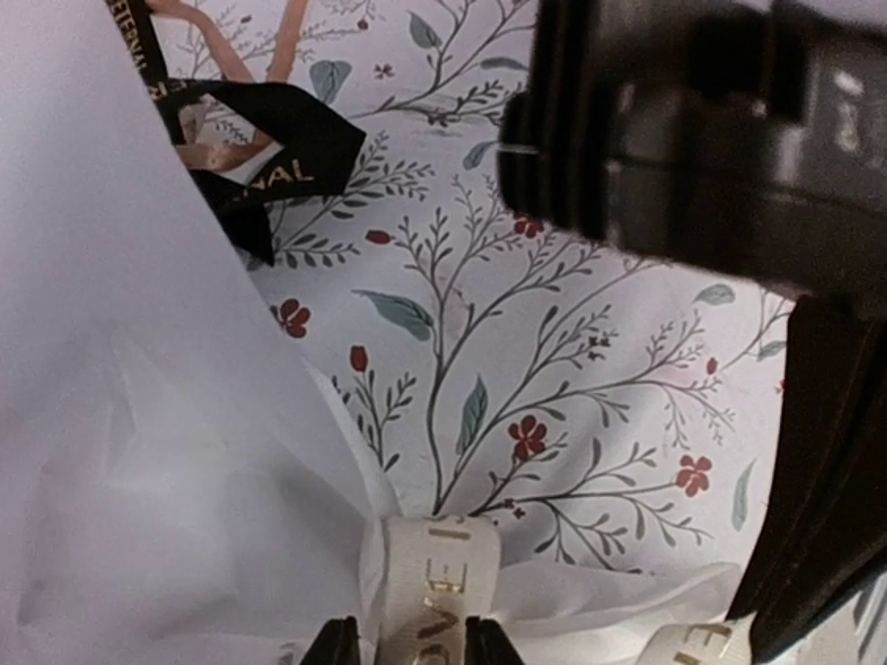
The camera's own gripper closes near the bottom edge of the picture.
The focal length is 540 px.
On the wrist cam picture, the black ribbon near (x=276, y=159) is away from where the fingers aim, vertically, by 3.1 inches up.
From the current fingertip position, the cream ribbon near (x=426, y=582) is reached by moving 0.1 inches right, 0.3 inches up and 0.4 inches forward.
To line up with the black ribbon near (x=276, y=159), the gripper must shift left.
To be level with the black ribbon near (x=276, y=159), the gripper must still advance 6.1 inches.
